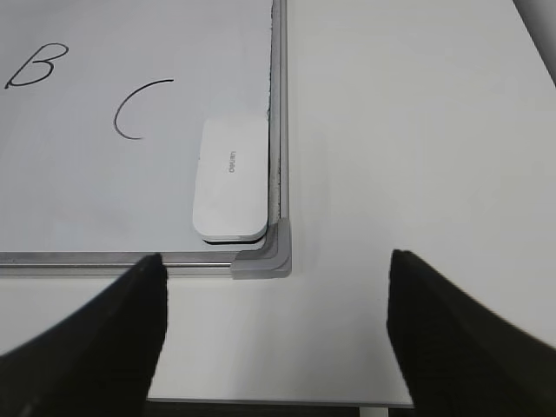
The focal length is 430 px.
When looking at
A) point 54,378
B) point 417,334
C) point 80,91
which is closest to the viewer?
point 54,378

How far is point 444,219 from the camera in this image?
36.6 centimetres

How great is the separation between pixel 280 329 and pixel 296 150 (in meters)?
0.176

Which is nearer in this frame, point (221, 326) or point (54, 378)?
point (54, 378)

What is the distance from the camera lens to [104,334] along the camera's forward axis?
0.261 ft

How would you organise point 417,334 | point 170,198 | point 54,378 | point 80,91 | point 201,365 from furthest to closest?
1. point 80,91
2. point 170,198
3. point 201,365
4. point 417,334
5. point 54,378

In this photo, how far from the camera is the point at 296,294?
1.096 ft

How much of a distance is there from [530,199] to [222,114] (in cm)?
29.7

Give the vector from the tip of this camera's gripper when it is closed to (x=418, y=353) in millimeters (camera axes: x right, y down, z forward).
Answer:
(34, 12, -20)

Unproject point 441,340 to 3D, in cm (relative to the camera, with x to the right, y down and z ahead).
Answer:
(3.3, 3.0, 8.8)

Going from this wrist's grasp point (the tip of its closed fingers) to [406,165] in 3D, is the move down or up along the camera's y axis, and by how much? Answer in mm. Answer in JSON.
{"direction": "up", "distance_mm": 51}

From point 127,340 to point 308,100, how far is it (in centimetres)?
39.7

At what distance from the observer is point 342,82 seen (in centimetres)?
47.3

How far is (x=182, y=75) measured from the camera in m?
0.476

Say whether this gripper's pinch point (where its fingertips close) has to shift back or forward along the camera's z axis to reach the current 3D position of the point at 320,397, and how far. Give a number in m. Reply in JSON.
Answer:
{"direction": "forward", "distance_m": 0.171}

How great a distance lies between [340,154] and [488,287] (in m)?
0.172

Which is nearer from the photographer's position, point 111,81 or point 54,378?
point 54,378

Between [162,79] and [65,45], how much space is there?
144 mm

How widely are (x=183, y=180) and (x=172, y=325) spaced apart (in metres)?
0.131

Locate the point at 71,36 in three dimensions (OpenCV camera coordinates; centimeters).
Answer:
(-25.5, -19.1, 52.6)

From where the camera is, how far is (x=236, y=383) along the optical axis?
300mm

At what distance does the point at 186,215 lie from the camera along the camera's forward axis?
370mm

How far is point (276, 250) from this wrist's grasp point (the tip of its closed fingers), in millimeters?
220

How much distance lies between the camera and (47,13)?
557mm

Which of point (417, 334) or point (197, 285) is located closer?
point (417, 334)

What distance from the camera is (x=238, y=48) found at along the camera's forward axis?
0.497 meters

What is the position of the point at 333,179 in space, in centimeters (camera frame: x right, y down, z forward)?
(5.0, -1.2, 39.7)
